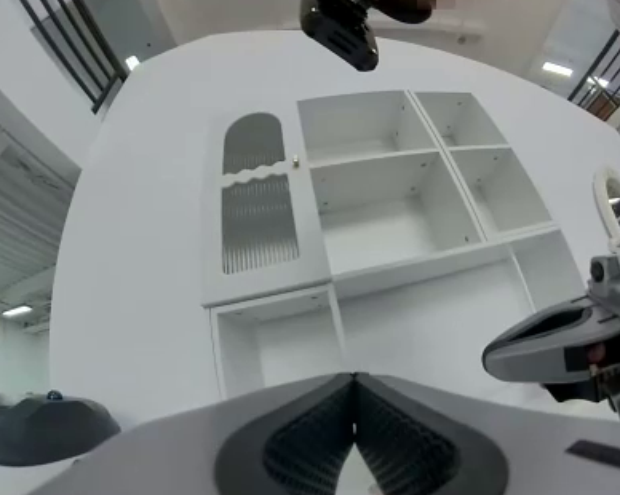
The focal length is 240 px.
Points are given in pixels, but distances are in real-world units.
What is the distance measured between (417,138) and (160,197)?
3.507ft

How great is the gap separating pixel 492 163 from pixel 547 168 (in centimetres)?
61.4

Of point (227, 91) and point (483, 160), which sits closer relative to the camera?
point (483, 160)

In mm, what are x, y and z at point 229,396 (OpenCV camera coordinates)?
(-179, 313, 458)

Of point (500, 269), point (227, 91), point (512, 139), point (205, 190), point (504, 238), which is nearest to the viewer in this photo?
point (504, 238)

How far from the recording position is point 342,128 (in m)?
0.894

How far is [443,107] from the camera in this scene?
31.98 inches

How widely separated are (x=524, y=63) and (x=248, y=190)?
4.919 metres

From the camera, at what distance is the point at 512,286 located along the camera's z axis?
2.292 ft

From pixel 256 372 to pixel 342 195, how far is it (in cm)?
60.5

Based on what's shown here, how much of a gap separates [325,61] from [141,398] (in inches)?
75.41

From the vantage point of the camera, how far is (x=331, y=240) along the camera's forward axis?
82.2 cm

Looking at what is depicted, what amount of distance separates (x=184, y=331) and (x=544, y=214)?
48.30 inches

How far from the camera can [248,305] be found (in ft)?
1.717

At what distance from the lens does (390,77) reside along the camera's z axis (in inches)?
47.39

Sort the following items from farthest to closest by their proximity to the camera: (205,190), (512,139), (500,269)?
(512,139) → (500,269) → (205,190)

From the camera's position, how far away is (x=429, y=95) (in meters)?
0.757

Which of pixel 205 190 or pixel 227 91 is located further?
pixel 227 91

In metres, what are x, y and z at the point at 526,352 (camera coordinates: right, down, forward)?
(0.145, 0.071, 0.116)

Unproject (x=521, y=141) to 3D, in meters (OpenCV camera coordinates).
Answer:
(1.116, -0.603, 0.960)

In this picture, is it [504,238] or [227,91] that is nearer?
[504,238]

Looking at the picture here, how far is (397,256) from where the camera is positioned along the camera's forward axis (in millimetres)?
775

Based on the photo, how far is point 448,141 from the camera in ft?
3.094
